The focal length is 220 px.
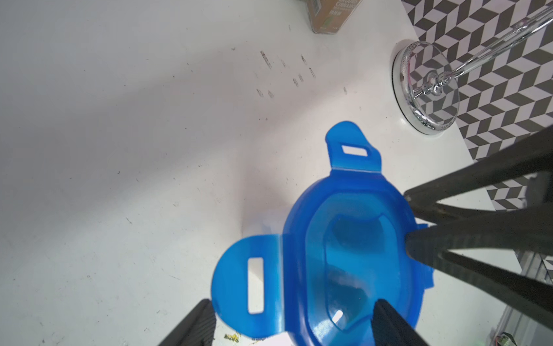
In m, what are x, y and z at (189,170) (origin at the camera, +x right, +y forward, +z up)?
(-0.083, 0.214, 0.001)

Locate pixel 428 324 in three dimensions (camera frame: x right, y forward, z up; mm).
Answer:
(219, 303, -204)

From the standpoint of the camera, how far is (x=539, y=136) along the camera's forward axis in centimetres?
9.4

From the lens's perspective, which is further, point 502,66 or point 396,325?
point 502,66

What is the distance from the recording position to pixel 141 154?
0.660ft

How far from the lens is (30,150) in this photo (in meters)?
0.174

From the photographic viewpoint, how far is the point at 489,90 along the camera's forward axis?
1.383 ft

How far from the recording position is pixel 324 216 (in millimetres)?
102

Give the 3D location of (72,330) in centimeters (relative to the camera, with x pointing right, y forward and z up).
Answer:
(-15.1, 16.4, -10.9)

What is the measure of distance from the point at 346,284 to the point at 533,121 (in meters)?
0.542

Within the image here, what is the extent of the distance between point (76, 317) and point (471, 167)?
27.5cm

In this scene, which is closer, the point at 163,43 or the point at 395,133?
the point at 163,43

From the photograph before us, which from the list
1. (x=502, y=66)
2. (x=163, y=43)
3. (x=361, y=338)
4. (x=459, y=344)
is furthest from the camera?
(x=502, y=66)

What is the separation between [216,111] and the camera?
0.235m

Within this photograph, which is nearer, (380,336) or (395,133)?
(380,336)

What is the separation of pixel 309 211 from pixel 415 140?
34.0cm

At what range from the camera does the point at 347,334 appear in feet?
0.314

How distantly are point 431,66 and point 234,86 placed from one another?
1.113 feet

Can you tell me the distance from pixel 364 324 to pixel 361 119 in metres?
0.270

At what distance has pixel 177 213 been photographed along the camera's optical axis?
20.4 centimetres

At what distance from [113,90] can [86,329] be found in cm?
18.1

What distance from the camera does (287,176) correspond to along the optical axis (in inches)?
10.04

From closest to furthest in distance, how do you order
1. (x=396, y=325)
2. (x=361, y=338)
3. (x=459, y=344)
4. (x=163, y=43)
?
(x=396, y=325), (x=361, y=338), (x=163, y=43), (x=459, y=344)
